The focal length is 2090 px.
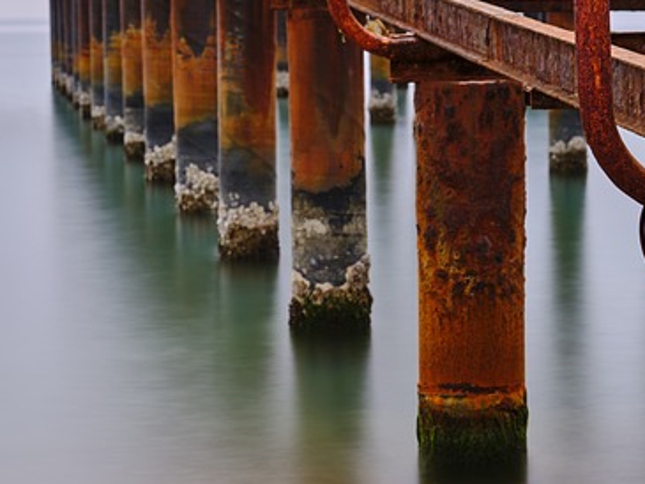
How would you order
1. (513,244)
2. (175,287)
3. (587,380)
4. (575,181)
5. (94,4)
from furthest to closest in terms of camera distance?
(94,4), (575,181), (175,287), (587,380), (513,244)

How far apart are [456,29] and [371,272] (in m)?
8.41

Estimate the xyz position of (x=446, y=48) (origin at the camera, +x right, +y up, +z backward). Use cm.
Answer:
(39, 61, -661)

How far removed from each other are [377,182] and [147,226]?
195 inches

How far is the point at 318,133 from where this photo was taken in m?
10.9

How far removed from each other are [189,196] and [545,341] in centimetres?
503

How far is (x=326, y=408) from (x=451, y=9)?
369 cm

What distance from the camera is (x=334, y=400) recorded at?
32.4 feet

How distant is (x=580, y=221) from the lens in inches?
704

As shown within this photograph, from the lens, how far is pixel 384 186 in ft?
69.2

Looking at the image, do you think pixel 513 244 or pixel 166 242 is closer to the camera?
pixel 513 244

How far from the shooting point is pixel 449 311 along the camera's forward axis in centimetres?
765

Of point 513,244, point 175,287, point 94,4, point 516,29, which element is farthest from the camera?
point 94,4

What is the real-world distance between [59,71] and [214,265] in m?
29.1

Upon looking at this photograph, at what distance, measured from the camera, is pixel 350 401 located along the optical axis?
9.81 meters

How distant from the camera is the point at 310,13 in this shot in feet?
34.8

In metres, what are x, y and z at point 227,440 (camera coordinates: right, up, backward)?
(-0.42, -0.88, -9.21)

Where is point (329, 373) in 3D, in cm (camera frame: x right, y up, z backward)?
(4, -66, -1043)

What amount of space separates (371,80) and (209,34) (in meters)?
13.4

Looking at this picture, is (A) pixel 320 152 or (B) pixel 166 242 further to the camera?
(B) pixel 166 242

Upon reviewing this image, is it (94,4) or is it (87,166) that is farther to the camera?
(94,4)

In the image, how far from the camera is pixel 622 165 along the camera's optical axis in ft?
14.2

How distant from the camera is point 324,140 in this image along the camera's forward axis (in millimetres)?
10897
